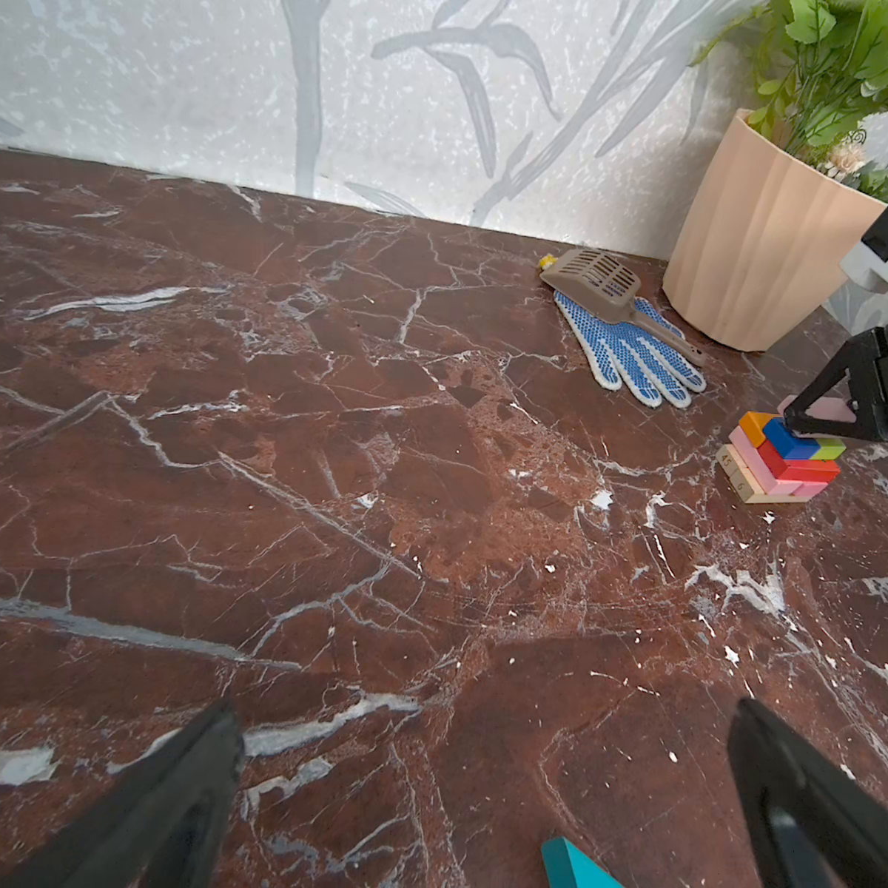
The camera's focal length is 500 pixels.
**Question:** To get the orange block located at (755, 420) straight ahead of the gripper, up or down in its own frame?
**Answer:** Move the gripper down.

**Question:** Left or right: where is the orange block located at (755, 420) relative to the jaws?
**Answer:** Pretty sure it's right.

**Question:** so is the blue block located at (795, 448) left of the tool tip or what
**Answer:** Nope

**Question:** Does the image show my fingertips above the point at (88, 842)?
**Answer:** Yep.

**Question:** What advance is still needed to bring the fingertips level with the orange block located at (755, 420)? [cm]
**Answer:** About 32.4 cm.

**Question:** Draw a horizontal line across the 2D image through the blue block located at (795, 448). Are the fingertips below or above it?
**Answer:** The fingertips appear below the blue block located at (795, 448) in the 2D image.

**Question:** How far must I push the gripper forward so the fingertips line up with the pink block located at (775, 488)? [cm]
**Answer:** The pink block located at (775, 488): 28.4 cm.

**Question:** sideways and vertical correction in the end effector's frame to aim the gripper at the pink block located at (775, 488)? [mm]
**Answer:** Shift 243 mm right and 127 mm down.

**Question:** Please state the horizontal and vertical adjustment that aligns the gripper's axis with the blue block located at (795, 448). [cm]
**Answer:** It's 24.8 cm right and 9.2 cm down in the gripper's frame.

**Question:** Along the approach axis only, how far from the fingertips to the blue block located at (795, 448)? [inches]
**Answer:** Approx. 11.1 in.

